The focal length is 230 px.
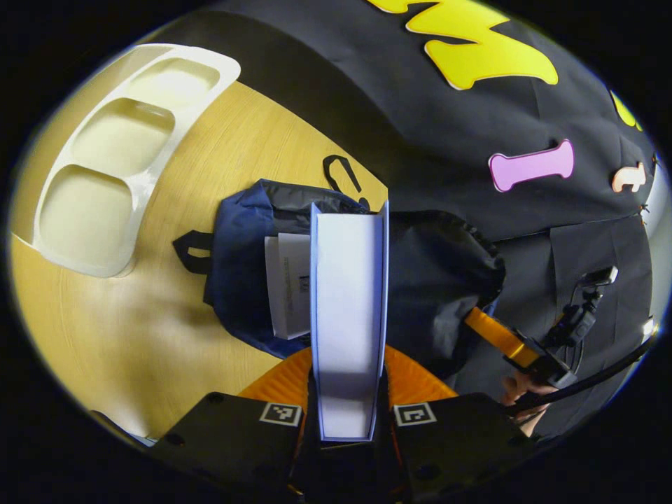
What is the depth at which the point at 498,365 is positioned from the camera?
0.577m

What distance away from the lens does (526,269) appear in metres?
0.667

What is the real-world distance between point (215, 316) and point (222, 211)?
0.542ft

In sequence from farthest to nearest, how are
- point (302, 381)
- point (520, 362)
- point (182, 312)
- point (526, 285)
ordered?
1. point (526, 285)
2. point (182, 312)
3. point (520, 362)
4. point (302, 381)

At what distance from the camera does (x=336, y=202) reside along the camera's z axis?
374 millimetres

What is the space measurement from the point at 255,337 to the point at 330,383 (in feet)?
0.748

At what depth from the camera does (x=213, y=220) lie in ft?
0.942

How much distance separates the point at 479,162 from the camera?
442mm

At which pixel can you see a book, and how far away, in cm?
(347, 294), 11.1 cm

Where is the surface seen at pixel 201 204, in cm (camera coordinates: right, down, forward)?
(-19.3, -7.6, 27.2)

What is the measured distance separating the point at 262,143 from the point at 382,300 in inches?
15.40

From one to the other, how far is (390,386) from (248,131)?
445mm

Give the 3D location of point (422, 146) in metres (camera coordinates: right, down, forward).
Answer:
(0.203, -0.291, 0.456)

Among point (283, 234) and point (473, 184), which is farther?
point (473, 184)

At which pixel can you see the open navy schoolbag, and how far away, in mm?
(242, 266), 291 mm

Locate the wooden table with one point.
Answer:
(116, 336)

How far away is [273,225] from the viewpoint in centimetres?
32.8

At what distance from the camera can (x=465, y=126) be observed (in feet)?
1.138

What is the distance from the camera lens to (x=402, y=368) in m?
0.108

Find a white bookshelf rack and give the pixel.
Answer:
[116,161]
